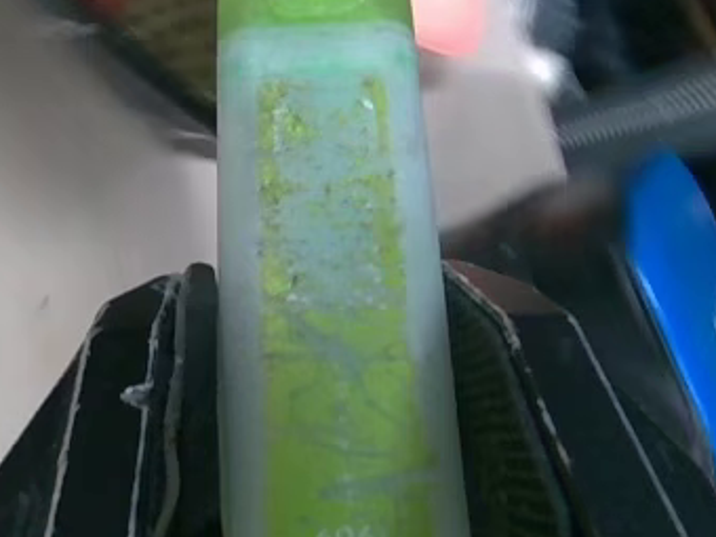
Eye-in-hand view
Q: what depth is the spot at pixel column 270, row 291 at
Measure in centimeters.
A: 8.2 centimeters
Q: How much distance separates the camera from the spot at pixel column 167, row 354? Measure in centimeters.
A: 7.6 centimeters
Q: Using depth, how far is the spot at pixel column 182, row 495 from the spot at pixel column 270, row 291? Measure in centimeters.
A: 2.4 centimeters
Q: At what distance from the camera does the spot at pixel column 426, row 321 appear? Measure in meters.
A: 0.083 meters
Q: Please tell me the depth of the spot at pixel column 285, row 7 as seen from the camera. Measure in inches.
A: 3.6 inches
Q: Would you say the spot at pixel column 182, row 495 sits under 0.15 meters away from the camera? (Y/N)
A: Y
